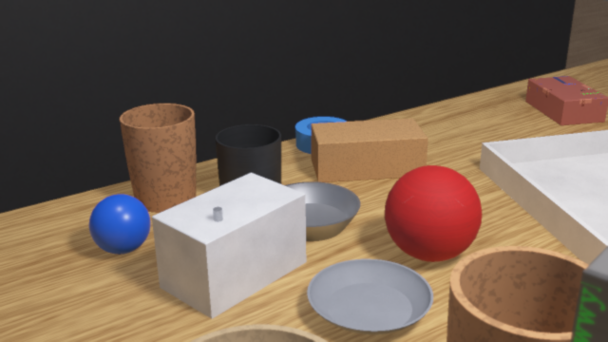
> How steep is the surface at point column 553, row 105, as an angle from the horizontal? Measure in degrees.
About 90 degrees.
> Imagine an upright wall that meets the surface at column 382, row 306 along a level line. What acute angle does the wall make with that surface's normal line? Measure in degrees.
About 0 degrees.
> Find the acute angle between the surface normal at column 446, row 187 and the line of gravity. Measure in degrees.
About 33 degrees.
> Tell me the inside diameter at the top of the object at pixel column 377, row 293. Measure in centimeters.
About 7.5 cm.
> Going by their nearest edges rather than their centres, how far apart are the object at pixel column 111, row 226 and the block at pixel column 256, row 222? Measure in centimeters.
About 3.8 cm.
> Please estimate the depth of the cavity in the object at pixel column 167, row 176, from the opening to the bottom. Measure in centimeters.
About 6.8 cm.
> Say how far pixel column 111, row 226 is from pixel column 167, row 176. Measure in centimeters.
About 8.0 cm.
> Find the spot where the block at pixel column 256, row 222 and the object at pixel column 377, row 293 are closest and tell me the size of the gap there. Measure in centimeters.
About 3.0 cm.
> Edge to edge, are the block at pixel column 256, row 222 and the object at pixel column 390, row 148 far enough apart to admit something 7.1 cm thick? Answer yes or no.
Yes.
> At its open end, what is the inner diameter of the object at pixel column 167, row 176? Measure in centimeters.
About 5.4 cm.
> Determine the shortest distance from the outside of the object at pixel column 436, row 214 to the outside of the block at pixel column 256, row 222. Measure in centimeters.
About 5.5 cm.
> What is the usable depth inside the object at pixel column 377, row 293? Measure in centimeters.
About 1.1 cm.
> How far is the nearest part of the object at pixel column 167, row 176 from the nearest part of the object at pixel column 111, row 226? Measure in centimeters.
About 3.6 cm.
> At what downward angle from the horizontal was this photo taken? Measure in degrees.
About 24 degrees.
